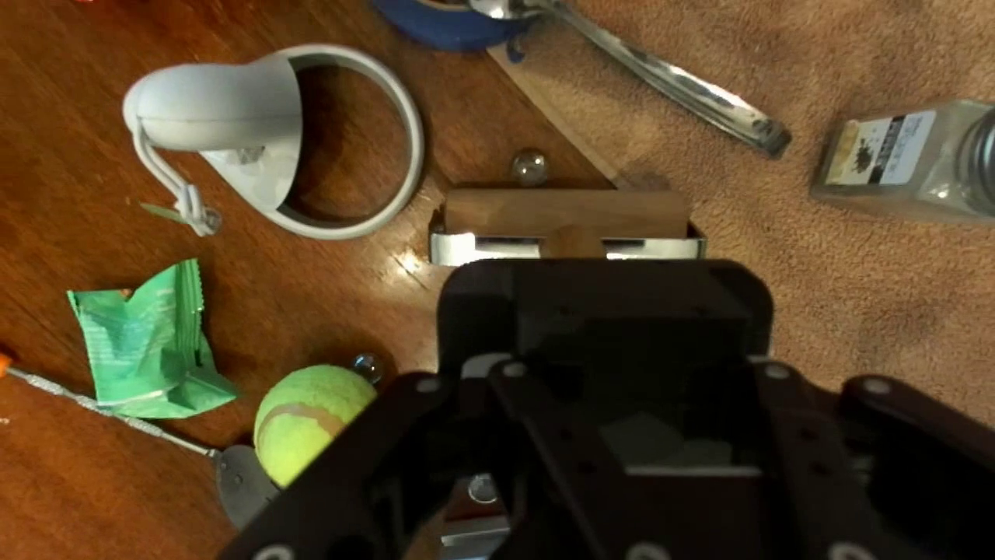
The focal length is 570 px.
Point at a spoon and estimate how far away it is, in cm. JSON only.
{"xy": [677, 86], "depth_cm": 28.7}
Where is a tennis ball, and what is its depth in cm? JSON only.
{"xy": [311, 420], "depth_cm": 26.2}
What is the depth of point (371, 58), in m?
0.281
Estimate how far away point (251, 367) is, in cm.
31.6
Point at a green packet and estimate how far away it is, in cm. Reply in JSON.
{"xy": [148, 342], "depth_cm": 26.8}
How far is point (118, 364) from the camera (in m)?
0.270
